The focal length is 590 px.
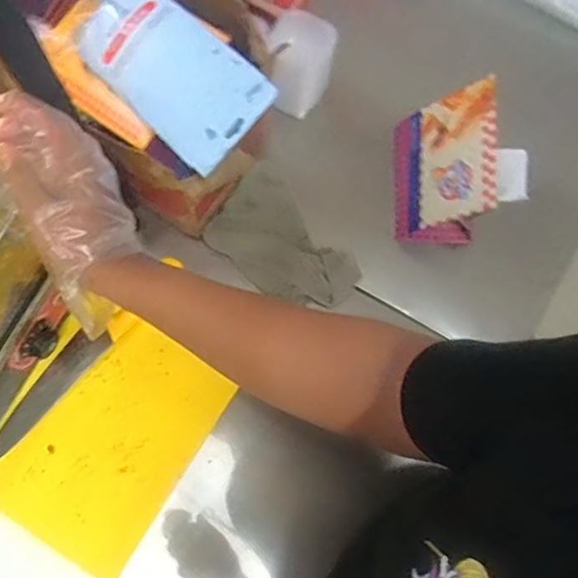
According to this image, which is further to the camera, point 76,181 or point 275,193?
point 275,193

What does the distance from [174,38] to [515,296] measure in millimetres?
593

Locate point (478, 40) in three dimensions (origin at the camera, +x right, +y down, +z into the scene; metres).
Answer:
(0.325, -0.426, 1.067)

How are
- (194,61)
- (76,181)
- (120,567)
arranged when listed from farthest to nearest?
1. (120,567)
2. (194,61)
3. (76,181)

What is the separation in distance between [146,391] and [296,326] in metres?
0.367

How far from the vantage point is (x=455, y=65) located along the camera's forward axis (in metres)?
1.137

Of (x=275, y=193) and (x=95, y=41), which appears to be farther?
(x=275, y=193)

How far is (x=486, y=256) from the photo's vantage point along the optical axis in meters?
0.868

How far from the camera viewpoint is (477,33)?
105.7cm

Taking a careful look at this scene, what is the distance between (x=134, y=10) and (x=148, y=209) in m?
0.267

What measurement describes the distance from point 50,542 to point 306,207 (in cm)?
57.0

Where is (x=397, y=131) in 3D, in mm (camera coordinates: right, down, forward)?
(154, -224, 868)

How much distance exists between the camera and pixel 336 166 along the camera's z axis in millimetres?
887

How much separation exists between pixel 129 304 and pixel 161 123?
23.3 centimetres

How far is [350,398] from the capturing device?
0.473 metres

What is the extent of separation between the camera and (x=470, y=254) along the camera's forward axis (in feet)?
2.825

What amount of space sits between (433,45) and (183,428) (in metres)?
0.829

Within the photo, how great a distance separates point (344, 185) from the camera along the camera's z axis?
2.931ft

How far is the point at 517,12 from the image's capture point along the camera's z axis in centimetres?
97.8

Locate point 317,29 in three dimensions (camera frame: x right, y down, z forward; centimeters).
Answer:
(3.4, -32.8, 77.3)

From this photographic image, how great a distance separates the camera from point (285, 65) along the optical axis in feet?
2.672

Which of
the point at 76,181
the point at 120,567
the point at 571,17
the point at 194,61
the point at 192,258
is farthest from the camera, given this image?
the point at 571,17

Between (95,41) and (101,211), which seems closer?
(101,211)
